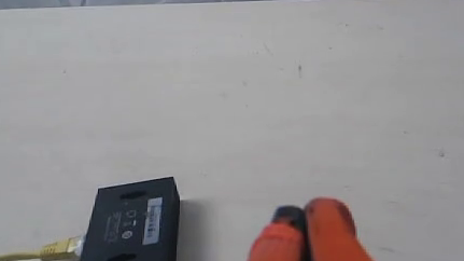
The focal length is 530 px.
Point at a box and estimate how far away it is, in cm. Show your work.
Pixel: (131, 237)
Endpoints: (82, 243), (177, 243)
Size in the image = 177 - 82 = 95 px
Actual size: about 5.7 cm
Distance from the camera = focal length * actual size / size in the image = 530 * 5.7 / 95 = 31.8 cm
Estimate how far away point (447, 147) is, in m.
0.424
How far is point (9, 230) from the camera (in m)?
0.369
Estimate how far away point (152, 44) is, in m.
0.596
